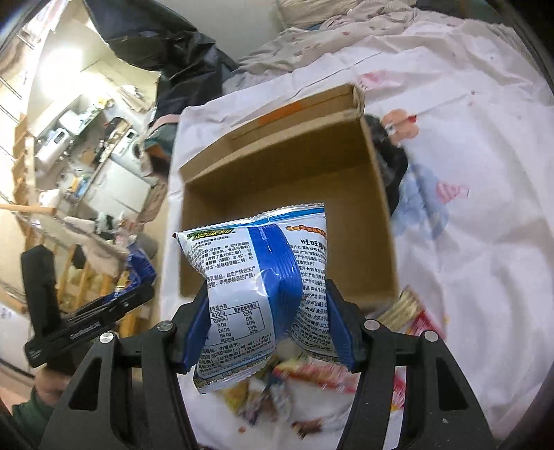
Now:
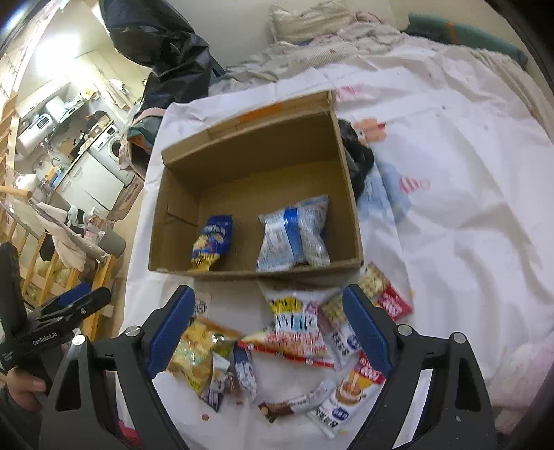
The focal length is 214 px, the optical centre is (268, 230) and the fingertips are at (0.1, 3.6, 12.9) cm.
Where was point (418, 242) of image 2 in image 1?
[456, 260]
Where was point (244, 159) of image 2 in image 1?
[267, 172]
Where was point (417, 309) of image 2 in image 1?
[449, 337]
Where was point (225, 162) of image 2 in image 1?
[248, 177]
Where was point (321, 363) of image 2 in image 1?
[352, 390]
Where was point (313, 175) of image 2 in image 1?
[345, 186]
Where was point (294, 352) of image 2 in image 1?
[326, 380]
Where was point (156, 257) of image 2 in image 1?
[185, 284]
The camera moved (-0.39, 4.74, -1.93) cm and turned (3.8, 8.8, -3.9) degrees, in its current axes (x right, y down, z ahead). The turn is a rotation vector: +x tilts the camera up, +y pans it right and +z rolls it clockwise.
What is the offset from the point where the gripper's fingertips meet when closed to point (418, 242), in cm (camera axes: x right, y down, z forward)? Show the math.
Same point in image 1: (456, 260)
Lens distortion: too large to triangulate
Depth by eye: about 22.3 cm
Right of the camera: about 19.1 cm
Down from the camera: about 1.5 cm
Offset = (right, down, depth) - fingertips = (19.1, 1.5, 22.3) - (0.1, 3.6, 12.9) = (19.0, -2.1, 9.4) cm
Would closing now pinch that exact spot? no
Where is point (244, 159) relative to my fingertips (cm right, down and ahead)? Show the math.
Same point in image 1: (267, 172)
Lens distortion: too large to triangulate
Depth by eye: about 32.2 cm
Right of the camera: about -3.8 cm
Down from the camera: about -11.2 cm
Offset = (right, down, depth) - fingertips = (-3.8, -11.2, 32.2) - (0.1, 3.6, 12.9) = (-3.9, -14.8, 19.3) cm
Would closing now pinch that exact spot? no
